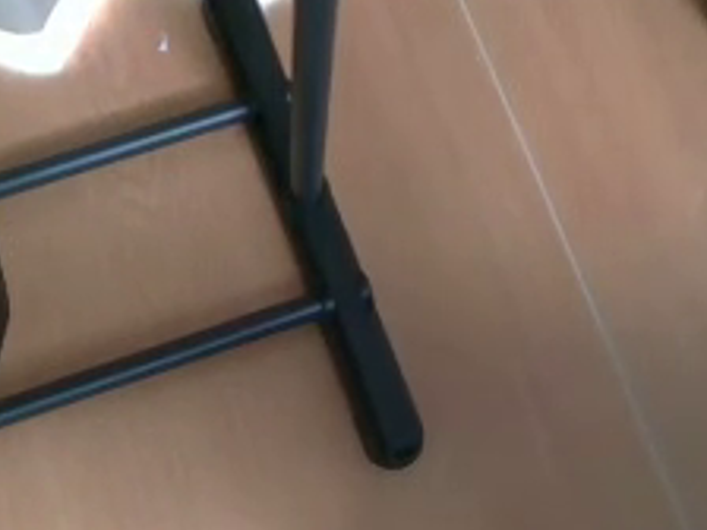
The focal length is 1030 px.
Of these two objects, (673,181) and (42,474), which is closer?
(42,474)

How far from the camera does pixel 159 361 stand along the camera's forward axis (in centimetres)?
70.8

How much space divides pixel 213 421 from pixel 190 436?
0.061 ft

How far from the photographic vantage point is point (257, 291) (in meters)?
0.743

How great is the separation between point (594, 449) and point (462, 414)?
0.095m

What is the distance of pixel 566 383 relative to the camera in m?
0.738

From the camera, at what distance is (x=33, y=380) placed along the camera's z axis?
0.712 metres

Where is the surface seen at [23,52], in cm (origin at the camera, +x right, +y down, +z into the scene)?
(-25.5, -16.5, 79.2)

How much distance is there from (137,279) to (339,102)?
205 millimetres

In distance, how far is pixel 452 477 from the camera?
2.331 ft

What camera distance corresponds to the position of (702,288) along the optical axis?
0.768 meters

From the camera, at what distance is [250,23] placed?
0.785 metres

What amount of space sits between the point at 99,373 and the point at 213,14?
0.290m

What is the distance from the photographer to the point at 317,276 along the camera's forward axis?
726 millimetres

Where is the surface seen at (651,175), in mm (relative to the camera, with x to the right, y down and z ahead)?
(224, -69, 795)

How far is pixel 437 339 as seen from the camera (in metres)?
0.742

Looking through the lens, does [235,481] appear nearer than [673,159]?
Yes

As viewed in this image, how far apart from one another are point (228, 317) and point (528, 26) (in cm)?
33.3

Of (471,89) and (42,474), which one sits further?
(471,89)

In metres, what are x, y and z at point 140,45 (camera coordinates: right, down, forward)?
(-0.166, -0.171, 0.802)

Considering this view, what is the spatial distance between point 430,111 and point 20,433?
0.383m
